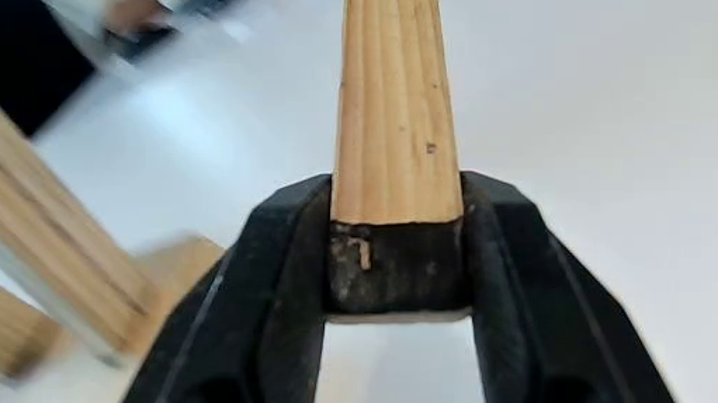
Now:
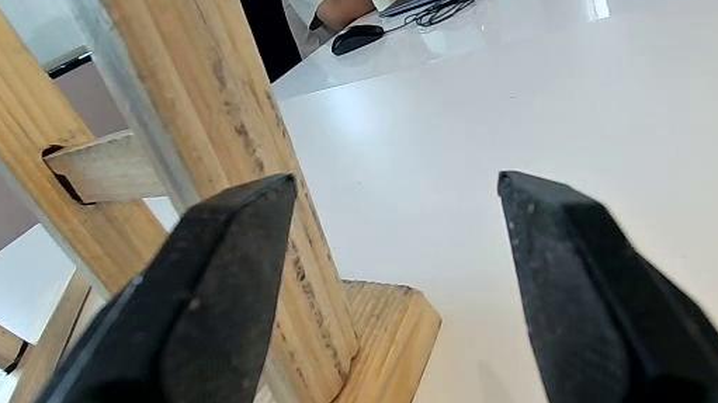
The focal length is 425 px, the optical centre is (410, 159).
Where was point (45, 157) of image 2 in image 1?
out of view
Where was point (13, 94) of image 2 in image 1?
out of view
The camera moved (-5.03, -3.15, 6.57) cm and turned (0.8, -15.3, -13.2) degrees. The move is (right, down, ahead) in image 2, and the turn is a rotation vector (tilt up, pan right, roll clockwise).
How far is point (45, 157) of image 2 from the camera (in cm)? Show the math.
In image 1: out of view, so can't triangulate
Estimated depth ≈ 18.4 cm
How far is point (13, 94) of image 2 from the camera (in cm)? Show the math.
In image 1: out of view, so can't triangulate
Estimated depth ≈ 18.3 cm
